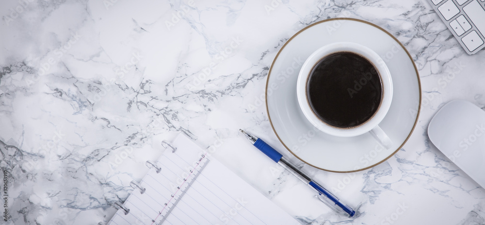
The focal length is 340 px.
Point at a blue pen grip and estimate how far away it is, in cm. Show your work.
Position in the image: (267, 150)
Endpoints: (256, 141), (280, 159)
Size in the image = √((280 − 256)² + (159 − 141)²) = 30 px
True size ≈ 3.1 cm
Depth = focal length × true size ÷ size in the image = 340 × 3.1 ÷ 30 = 35.1 cm
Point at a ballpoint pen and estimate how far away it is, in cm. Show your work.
Position in the image: (301, 176)
Endpoints: (240, 129), (351, 216)
Size in the image = √((351 − 240)² + (216 − 129)²) = 141 px
True size ≈ 15.0 cm
Depth = focal length × true size ÷ size in the image = 340 × 15.0 ÷ 141 = 36.2 cm
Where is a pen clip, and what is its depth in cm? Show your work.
Position in the image: (331, 204)
Endpoints: (315, 194), (351, 216)
Size in the image = √((351 − 315)² + (216 − 194)²) = 42 px
True size ≈ 4.5 cm
Depth = focal length × true size ÷ size in the image = 340 × 4.5 ÷ 42 = 36.4 cm
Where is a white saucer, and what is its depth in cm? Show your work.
Position in the image: (319, 140)
Endpoints: (270, 120), (417, 75)
Size in the image = √((417 − 270)² + (120 − 75)²) = 154 px
True size ≈ 14.9 cm
Depth = focal length × true size ÷ size in the image = 340 × 14.9 ÷ 154 = 32.9 cm
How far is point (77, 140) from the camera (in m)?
0.39
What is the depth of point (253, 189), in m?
0.36
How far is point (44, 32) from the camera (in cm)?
38.3
